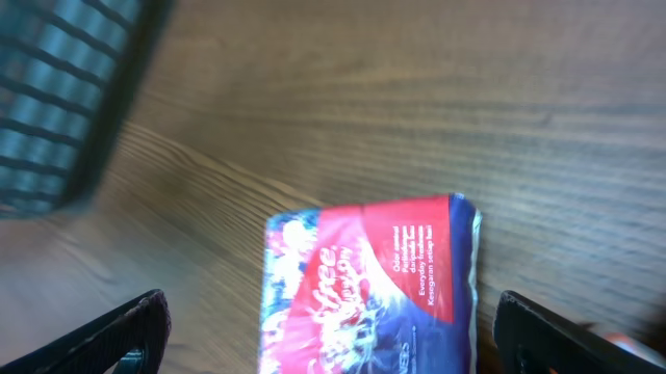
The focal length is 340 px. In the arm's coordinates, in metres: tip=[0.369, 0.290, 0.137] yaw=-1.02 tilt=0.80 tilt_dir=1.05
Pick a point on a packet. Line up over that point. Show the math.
Packet: at (370, 281)
Where the gripper would land: (402, 294)
Gap right in the picture ≈ -0.017 m
Gap up in the picture ≈ 0.007 m
Picture right, in the arm's axes = (cos(yaw), sin(yaw)) = (cos(-1.02), sin(-1.02)) = (0.523, -0.852)
Picture up, in the arm's axes = (-sin(yaw), cos(yaw)) = (0.852, 0.523)
Move = gap right × picture right + gap up × picture up = -0.017 × (0.523, -0.852) + 0.007 × (0.852, 0.523) = (-0.003, 0.018) m
Target = tip + move = (0.369, 0.290) + (-0.003, 0.018) = (0.366, 0.308) m
Distance to move = √((-0.003)² + 0.018²) = 0.018 m
Already lined up (within 0.02 m)? 0.018 < 0.02, so yes
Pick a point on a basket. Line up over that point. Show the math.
Basket: at (62, 94)
Where the gripper would land: (402, 294)
Gap right in the picture ≈ -0.342 m
Gap up in the picture ≈ 0.185 m
Picture right, in the arm's axes = (cos(yaw), sin(yaw)) = (cos(-1.02), sin(-1.02)) = (0.523, -0.852)
Picture up, in the arm's axes = (-sin(yaw), cos(yaw)) = (0.852, 0.523)
Move = gap right × picture right + gap up × picture up = -0.342 × (0.523, -0.852) + 0.185 × (0.852, 0.523) = (-0.021, 0.388) m
Target = tip + move = (0.369, 0.290) + (-0.021, 0.388) = (0.348, 0.678) m
Distance to move = √((-0.021)² + 0.388²) = 0.389 m
Already lined up (within 0.02 m)? 0.389 ≥ 0.02, so no
